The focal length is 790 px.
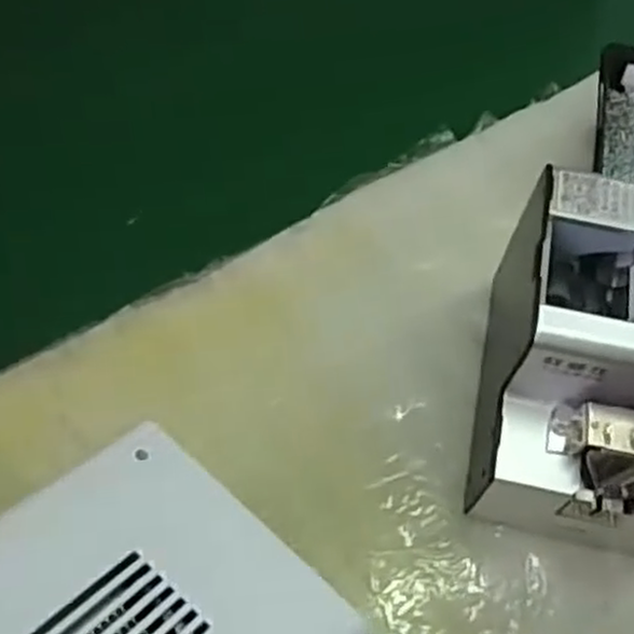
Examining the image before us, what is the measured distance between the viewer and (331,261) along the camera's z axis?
605mm

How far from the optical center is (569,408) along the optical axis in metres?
0.45

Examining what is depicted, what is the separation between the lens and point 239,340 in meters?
0.57

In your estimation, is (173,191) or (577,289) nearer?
(577,289)

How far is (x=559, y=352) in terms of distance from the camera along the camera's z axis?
41.3 cm

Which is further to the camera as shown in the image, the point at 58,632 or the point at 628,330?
the point at 628,330

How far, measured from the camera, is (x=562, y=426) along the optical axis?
0.45 meters

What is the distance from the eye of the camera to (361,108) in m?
0.84

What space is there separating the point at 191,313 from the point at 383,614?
24.5 cm

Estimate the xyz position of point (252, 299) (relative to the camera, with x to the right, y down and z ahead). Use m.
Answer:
(-0.047, -0.013, 0.588)

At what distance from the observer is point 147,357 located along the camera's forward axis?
0.55m

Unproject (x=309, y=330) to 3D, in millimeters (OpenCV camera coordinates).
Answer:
(-4, 10, 583)

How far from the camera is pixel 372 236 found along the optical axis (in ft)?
2.00

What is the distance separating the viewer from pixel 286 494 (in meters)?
0.51

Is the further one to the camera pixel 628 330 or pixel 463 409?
pixel 463 409

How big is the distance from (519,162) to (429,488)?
0.27 meters

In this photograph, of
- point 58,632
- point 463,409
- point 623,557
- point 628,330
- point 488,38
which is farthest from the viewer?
point 488,38

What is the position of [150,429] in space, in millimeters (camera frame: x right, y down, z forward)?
(-69, 47, 332)

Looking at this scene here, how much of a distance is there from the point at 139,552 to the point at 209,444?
9.09 inches

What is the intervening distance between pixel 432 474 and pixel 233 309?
0.19 metres

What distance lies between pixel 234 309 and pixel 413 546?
0.691ft

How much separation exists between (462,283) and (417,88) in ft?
1.08

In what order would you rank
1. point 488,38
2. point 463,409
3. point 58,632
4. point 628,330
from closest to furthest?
point 58,632, point 628,330, point 463,409, point 488,38
